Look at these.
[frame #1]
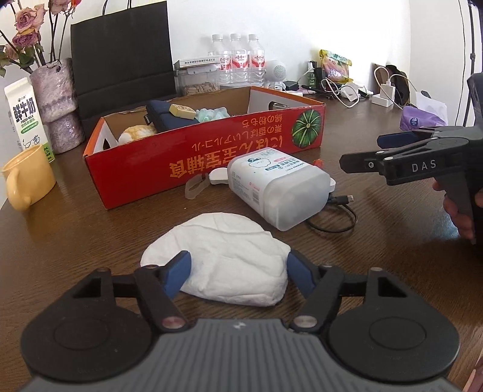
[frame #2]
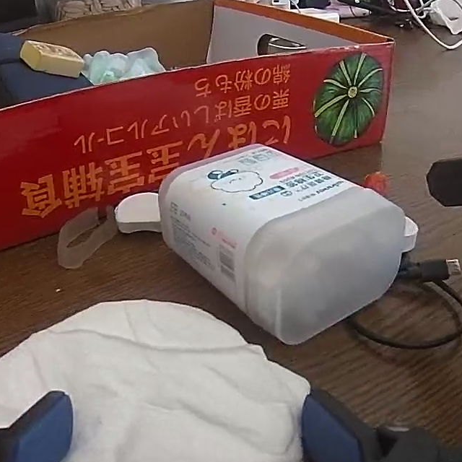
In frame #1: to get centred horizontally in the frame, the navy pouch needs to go right.
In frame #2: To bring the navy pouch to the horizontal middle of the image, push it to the right.
